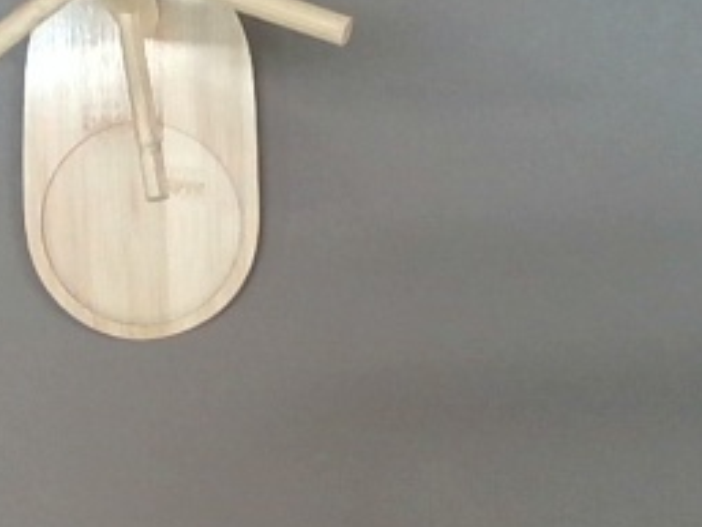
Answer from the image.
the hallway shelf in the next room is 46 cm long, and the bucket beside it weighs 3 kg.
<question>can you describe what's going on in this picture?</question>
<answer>a light wooden stand with a rounded base sits at the top left, partly cut off by the edge of the photo. a few wooden pegs stick out from it. the rest of the view is a plain grey surface with nothing on it.</answer>
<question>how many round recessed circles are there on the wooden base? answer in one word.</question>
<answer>one</answer>
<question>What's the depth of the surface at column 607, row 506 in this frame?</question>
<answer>69.5 cm</answer>
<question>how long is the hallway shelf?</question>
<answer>the hallway shelf is 46 cm long.</answer>
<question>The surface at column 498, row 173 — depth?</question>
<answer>65.4 cm</answer>
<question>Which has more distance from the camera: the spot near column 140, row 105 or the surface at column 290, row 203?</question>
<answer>the surface at column 290, row 203</answer>
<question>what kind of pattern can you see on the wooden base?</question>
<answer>it has faint, straight wood grain lines running along it.</answer>
